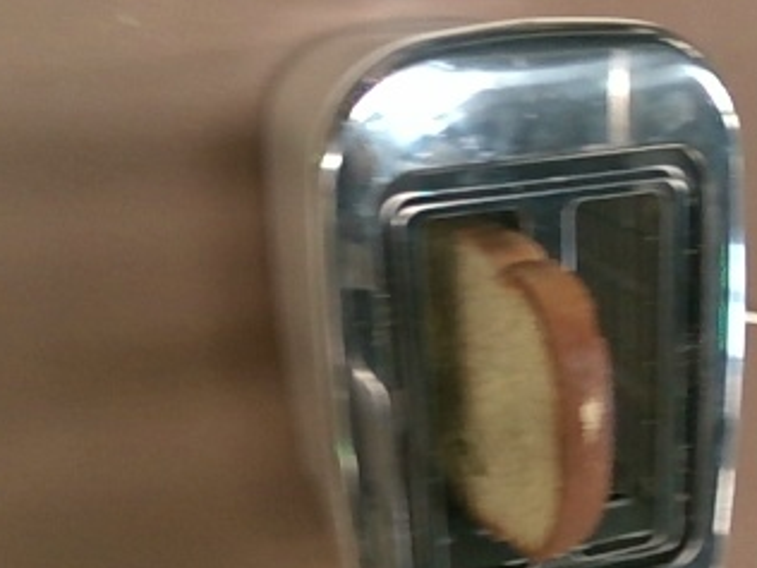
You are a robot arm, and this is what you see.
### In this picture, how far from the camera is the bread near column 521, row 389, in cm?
Roughly 28.9 cm.

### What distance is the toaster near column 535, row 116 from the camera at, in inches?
Roughly 11.8 in.

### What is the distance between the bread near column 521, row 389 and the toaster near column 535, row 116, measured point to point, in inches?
Roughly 3.5 in.

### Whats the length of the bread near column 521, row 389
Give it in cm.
Roughly 11.1 cm.

